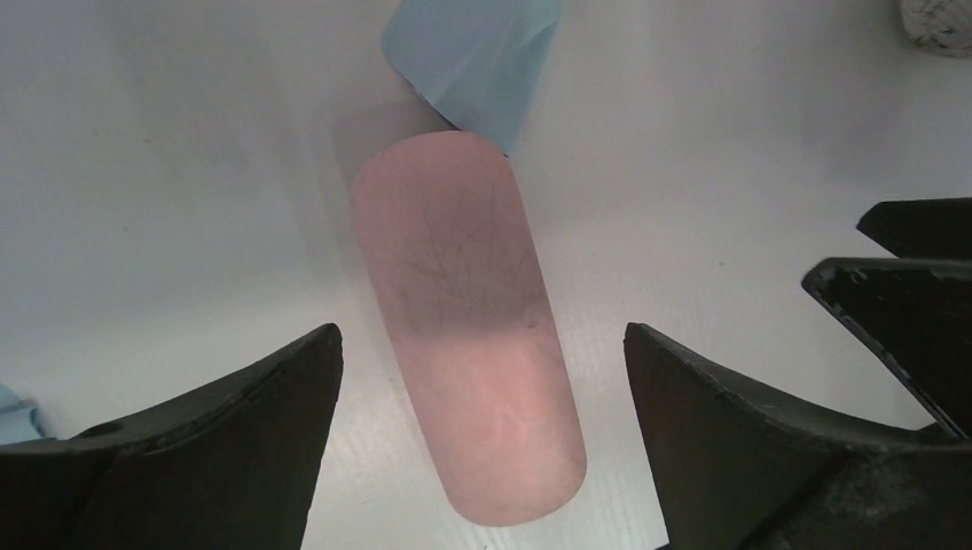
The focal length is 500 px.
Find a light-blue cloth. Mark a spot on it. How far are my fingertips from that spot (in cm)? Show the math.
Where the fingertips would meet: pixel (482, 336), depth ~ 14.9 cm
Light-blue cloth: pixel (467, 46), depth ~ 17.5 cm
Forward = object depth - fingertip depth = 17.5 - 14.9 = 2.6 cm
Right of the fingertips ~ -0.6 cm
Down from the fingertips ~ -10.0 cm
Straight-line distance = sqrt(forward**2 + right**2 + down**2) = sqrt(2.6**2 + (-0.6)**2 + (-10.0)**2) = 10.3 cm
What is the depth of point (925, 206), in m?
0.193
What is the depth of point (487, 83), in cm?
18.2
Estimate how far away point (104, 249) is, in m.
0.176
